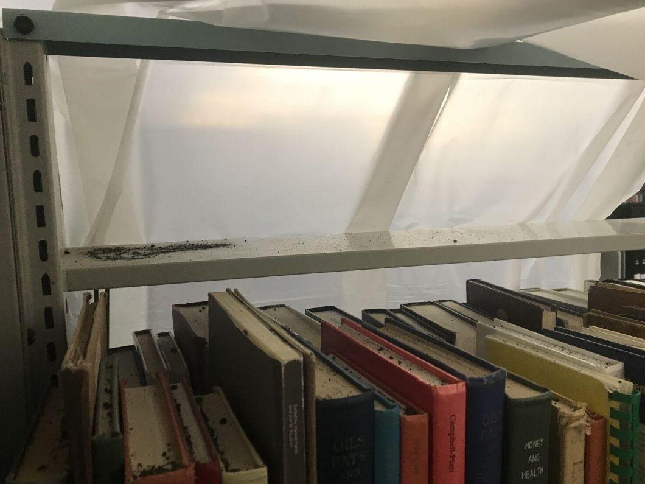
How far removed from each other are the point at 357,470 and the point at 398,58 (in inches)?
19.9

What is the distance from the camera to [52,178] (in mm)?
574

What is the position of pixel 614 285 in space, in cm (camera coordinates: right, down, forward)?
(50, 7, 90)

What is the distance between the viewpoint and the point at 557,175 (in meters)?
1.28

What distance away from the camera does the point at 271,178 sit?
41.5 inches

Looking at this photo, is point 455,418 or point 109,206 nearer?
point 455,418

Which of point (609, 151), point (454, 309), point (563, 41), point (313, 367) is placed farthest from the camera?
point (609, 151)

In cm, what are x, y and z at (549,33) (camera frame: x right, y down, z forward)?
(29, -27, 68)

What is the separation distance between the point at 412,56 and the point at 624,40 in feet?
0.88

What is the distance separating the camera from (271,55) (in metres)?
0.66

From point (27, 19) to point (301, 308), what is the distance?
81 centimetres

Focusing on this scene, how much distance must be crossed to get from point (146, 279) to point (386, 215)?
649 mm

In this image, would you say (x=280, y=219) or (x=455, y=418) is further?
(x=280, y=219)

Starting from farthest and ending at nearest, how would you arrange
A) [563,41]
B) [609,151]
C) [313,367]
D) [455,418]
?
[609,151], [563,41], [455,418], [313,367]

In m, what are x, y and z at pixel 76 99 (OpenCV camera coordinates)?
(-0.39, -0.22, 0.83)

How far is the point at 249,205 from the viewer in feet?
3.47

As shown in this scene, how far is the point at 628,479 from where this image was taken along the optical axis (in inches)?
24.8

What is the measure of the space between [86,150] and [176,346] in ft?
1.19

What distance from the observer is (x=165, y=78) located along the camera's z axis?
0.91 m

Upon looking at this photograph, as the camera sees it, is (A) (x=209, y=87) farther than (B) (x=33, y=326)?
Yes

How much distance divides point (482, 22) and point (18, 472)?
647mm

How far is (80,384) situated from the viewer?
427 mm

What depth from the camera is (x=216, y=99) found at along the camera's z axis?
96 cm
